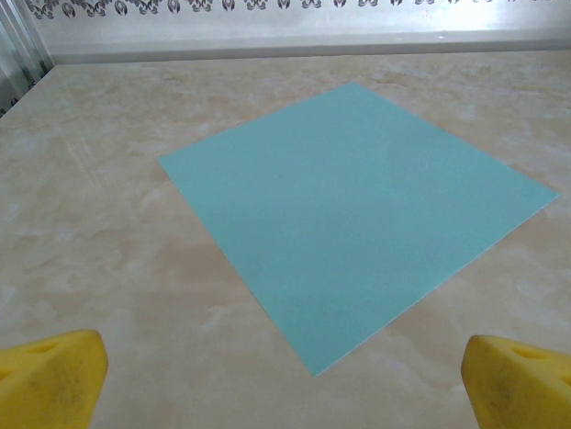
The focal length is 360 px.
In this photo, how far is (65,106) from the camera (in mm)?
339

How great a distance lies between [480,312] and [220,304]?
129mm

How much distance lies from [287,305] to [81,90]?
12.64 inches

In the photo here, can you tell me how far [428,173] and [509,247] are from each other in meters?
0.072

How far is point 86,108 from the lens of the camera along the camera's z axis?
0.333 metres

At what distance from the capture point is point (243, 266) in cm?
20.0

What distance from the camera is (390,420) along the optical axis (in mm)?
144

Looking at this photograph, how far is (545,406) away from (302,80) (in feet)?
1.095

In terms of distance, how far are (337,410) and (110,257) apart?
0.149 m

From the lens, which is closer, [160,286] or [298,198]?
[160,286]

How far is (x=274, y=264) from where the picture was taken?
0.201m

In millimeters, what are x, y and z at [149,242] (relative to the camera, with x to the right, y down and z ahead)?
(-82, 17, 215)

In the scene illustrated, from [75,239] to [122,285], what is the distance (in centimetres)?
5.3

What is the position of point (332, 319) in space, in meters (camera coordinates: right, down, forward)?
(0.023, 0.051, 0.177)

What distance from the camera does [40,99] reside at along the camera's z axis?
35.1 centimetres

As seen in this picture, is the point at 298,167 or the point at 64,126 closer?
the point at 298,167

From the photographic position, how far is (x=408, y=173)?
0.251 m

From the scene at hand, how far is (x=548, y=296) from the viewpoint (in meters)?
0.180

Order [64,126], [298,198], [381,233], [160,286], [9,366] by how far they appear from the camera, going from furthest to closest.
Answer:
[64,126], [298,198], [381,233], [160,286], [9,366]

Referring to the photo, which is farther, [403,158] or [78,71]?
[78,71]

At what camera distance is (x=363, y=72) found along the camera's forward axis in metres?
0.361

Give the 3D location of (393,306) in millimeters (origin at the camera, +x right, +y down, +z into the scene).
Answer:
(54, 46, 180)

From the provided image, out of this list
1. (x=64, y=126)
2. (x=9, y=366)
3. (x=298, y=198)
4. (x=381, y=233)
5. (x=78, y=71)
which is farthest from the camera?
(x=78, y=71)
